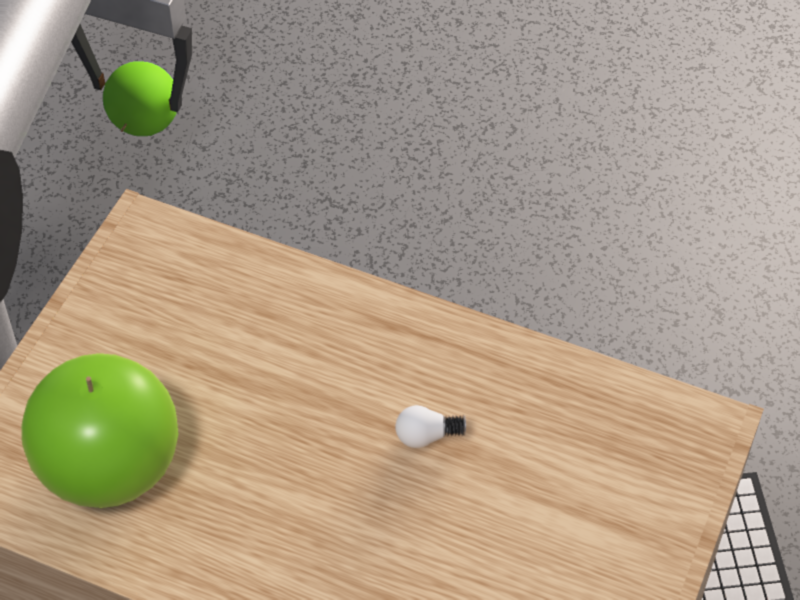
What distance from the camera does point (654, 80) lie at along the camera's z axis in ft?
6.650

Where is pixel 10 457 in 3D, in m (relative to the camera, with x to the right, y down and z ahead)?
(-0.206, 0.083, 0.913)

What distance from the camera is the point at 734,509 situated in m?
1.658

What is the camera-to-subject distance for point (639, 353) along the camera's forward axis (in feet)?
5.867

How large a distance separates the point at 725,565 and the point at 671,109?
602 millimetres

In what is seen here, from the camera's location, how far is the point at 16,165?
3.862 ft

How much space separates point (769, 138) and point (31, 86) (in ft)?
3.256

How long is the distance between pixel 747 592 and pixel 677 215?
471 millimetres

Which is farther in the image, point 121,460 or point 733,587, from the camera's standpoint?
point 733,587

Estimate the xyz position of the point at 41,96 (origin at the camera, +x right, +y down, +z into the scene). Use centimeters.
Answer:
(-26.7, -15.1, 128.8)

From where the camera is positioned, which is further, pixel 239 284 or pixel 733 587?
pixel 733 587

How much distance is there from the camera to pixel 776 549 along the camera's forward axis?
5.365 feet

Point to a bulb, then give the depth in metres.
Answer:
(426, 426), 0.905 metres

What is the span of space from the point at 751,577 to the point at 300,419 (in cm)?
80.6

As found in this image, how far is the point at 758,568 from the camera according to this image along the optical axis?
5.324 ft

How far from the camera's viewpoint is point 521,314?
181.7cm

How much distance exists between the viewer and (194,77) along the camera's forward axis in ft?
6.625

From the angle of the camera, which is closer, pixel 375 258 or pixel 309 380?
pixel 309 380
